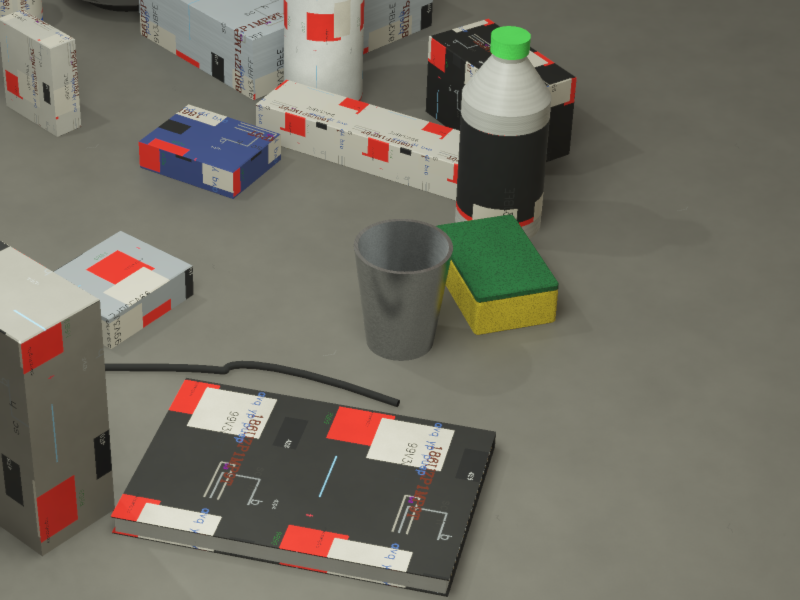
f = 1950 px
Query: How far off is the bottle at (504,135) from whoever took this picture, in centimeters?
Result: 149 centimeters
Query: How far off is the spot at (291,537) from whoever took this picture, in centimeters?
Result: 124 centimeters
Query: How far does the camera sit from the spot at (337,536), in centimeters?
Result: 124 centimeters
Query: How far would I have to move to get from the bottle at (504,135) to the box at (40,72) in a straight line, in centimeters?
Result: 42 centimeters
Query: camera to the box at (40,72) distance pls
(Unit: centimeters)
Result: 164 centimeters
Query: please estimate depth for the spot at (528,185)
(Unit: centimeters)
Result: 153 centimeters
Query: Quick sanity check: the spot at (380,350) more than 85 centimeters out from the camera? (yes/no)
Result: yes
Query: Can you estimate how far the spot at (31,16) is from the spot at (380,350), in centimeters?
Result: 47 centimeters
